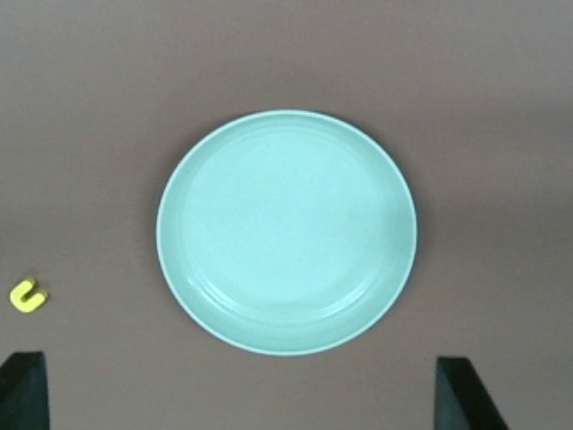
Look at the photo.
### Tell me how much farther the gripper must advance to line up with the round mint-green plate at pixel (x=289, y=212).
A) 0.18 meters
B) 0.35 meters
B) 0.35 meters

### which way to nudge the arm for the round mint-green plate, left or right
A) right
B) left
A) right

